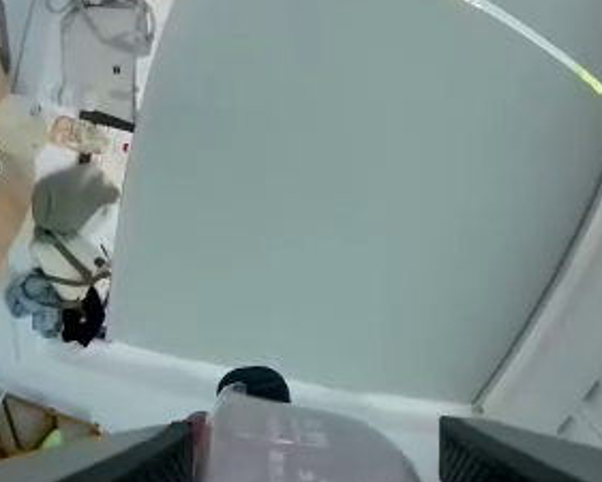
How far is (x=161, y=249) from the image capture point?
1175mm

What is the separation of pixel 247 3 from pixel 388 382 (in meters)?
1.613

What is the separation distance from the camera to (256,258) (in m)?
1.190

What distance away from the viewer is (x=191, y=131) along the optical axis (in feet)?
3.509

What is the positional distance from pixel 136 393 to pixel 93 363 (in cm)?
21.4

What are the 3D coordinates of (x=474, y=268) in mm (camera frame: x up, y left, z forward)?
(-109, -712, 1211)

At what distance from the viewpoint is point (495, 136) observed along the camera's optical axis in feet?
3.507

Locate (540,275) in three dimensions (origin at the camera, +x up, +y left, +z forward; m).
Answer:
(-0.144, -1.075, 1.221)

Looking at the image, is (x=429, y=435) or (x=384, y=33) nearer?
(x=384, y=33)

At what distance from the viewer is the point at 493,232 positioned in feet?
3.839

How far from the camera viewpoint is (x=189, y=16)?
971 mm

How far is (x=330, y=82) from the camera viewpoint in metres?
1.034

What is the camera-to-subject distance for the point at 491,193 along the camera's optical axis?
1127mm

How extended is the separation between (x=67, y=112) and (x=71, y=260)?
49.5 centimetres

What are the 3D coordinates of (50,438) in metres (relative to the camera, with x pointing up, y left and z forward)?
(-0.850, 1.139, 1.110)

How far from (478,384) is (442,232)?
0.858 metres

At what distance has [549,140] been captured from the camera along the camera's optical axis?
106.3cm

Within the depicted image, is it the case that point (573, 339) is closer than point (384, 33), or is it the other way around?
point (384, 33)

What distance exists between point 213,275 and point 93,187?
533mm

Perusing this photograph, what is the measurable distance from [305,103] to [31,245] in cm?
104.3

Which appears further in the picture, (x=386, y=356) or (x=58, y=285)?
(x=386, y=356)
